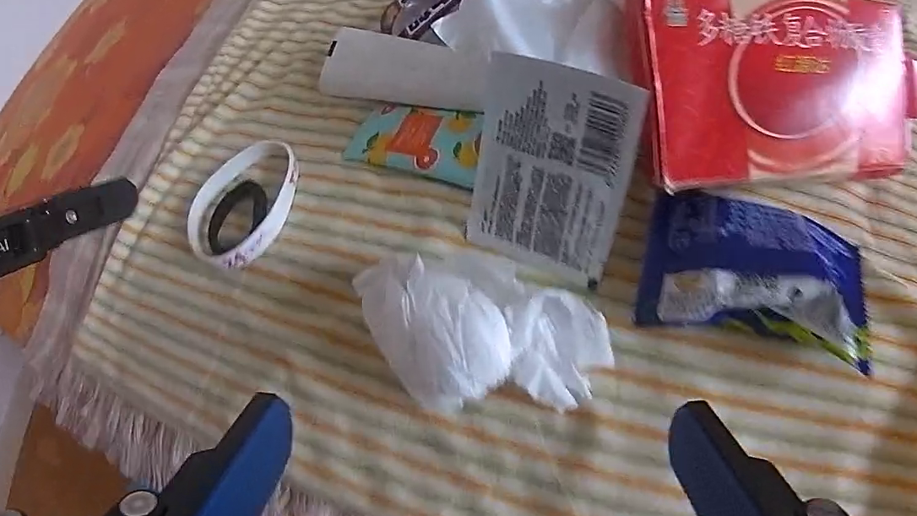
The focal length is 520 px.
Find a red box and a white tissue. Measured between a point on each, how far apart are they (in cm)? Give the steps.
Red box: pixel (764, 80), depth ~ 16.7 cm
White tissue: pixel (454, 324), depth ~ 16.5 cm
Gap across the image ~ 14.5 cm
Depth gap = 16.7 - 16.5 = 0.2 cm
Total distance = sqrt(gap across the image**2 + depth gap**2) = sqrt(14.5**2 + 0.2**2) = 14.5 cm
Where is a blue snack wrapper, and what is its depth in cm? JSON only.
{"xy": [755, 267], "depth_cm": 16.3}
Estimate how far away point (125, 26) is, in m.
0.454
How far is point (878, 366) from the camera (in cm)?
15.6
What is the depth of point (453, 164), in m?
0.226
